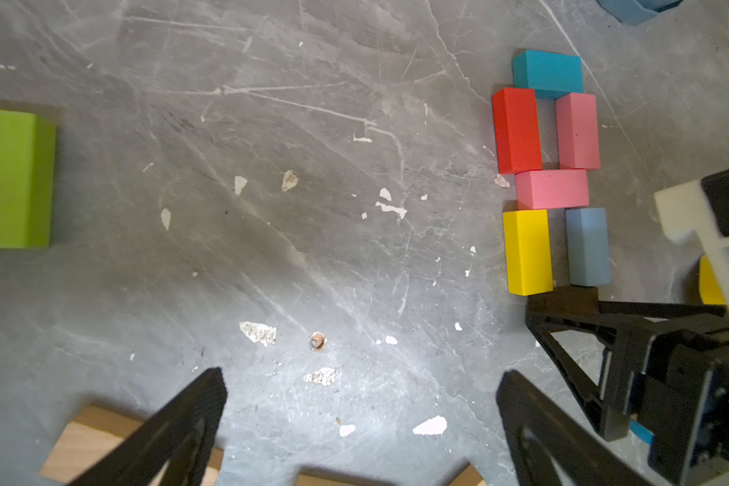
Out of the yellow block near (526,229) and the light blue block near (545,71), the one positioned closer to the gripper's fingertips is the yellow block.
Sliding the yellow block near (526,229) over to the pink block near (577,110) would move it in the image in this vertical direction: up.
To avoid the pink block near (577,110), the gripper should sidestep left.
